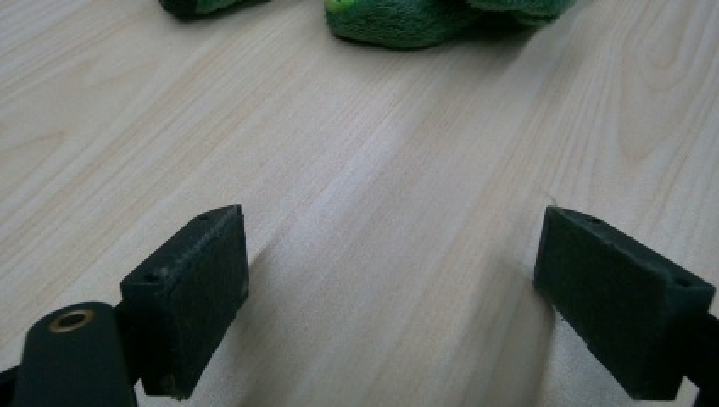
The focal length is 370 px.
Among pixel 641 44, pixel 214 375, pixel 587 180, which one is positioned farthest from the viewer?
pixel 641 44

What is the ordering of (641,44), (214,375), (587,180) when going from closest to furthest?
(214,375), (587,180), (641,44)

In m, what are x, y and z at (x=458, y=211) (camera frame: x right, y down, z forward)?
(0.031, 0.003, 0.112)

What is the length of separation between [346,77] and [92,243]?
0.328 feet

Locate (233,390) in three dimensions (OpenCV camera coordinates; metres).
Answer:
(-0.030, 0.046, 0.088)

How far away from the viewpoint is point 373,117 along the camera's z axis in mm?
129

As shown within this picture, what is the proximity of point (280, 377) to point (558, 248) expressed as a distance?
0.071 m

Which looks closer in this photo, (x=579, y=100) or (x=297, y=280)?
(x=297, y=280)

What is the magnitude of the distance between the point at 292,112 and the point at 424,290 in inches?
2.99

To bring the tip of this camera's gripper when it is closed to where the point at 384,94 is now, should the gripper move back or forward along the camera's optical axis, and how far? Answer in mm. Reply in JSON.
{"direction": "forward", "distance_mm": 22}

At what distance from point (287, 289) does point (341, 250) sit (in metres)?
0.019

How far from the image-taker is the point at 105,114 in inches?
5.11

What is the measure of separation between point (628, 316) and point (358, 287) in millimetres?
60

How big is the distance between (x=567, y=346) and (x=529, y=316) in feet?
0.036

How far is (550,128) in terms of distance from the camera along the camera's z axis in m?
0.127

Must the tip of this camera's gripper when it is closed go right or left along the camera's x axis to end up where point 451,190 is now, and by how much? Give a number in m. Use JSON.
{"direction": "right", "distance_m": 0.019}

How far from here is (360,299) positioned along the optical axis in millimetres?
99

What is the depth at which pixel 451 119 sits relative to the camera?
129 millimetres

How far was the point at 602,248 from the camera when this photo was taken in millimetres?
66

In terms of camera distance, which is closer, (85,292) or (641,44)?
(85,292)

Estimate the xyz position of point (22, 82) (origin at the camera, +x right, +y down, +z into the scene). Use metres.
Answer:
(-0.126, -0.045, 0.137)

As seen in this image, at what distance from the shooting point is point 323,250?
0.106 m

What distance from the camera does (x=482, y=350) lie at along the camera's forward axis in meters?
0.093

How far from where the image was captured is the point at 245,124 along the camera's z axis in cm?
12.8

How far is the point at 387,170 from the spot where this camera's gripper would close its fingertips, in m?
0.018

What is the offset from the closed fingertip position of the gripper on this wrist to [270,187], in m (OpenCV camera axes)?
(-0.038, -0.011, 0.003)

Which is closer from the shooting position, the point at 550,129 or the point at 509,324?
the point at 509,324
